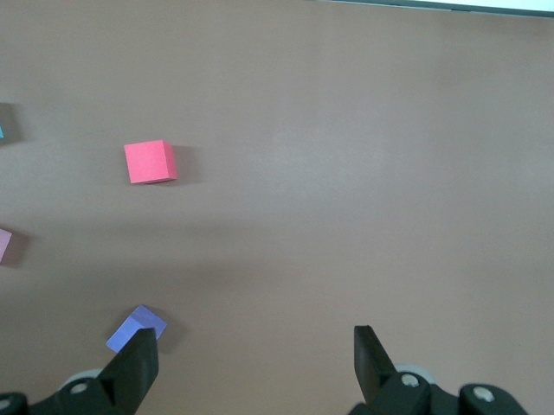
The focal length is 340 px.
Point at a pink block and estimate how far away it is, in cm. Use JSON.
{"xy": [151, 159], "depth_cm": 51.2}
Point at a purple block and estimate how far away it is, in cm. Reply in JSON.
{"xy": [141, 319], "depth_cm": 54.2}
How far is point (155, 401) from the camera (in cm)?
59.6
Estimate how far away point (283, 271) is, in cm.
59.5
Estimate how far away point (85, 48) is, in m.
0.553
